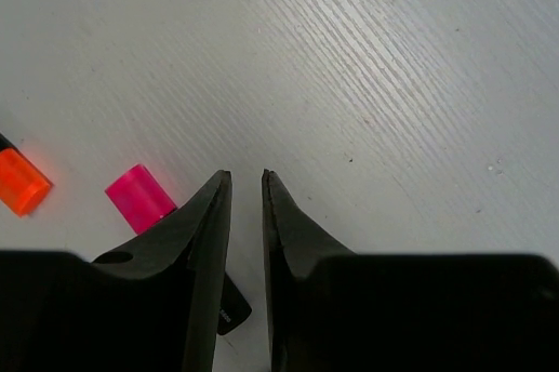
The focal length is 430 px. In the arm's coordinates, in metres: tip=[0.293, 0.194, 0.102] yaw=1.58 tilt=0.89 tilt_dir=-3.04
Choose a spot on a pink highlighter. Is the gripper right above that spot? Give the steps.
Pink highlighter: at (137, 195)
Spot straight below the gripper: (270, 163)
Gap right in the image: about -0.071 m
Gap up in the image: about -0.017 m
Image right, in the arm's axes = (cos(yaw), sin(yaw)) = (cos(1.58), sin(1.58)) = (-0.009, 1.000)
Image up, in the arm's axes = (-sin(yaw), cos(yaw)) = (-1.000, -0.009)
Move = gap right * image right + gap up * image up = -0.071 * (-0.009, 1.000) + (-0.017) * (-1.000, -0.009) = (0.018, -0.071) m
New position = tip + move = (0.293, 0.194) + (0.018, -0.071) = (0.311, 0.123) m
Length of the move = sqrt(0.018^2 + (-0.071)^2) = 0.073 m
Lined up (within 0.02 m)? 0.073 >= 0.02, so no
